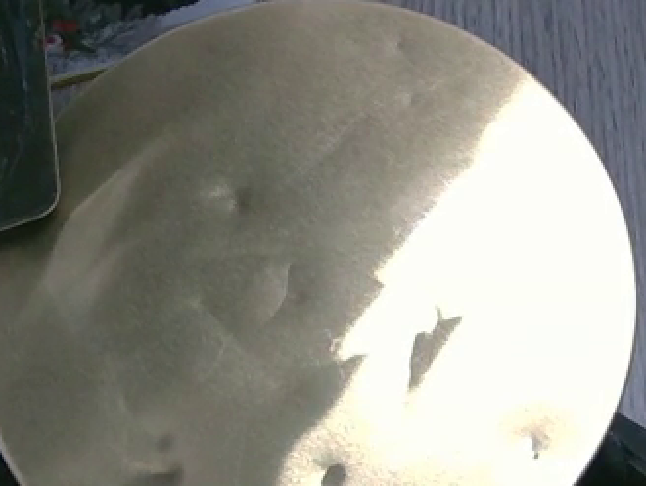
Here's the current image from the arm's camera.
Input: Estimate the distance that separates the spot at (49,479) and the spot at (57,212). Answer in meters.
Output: It comes to 0.034 meters.
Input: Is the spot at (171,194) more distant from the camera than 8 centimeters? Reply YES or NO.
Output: YES
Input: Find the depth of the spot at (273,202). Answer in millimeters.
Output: Approximately 97 millimeters.
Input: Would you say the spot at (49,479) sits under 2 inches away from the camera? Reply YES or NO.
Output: NO
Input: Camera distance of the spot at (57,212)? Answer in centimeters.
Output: Somewhere near 9.9 centimeters.
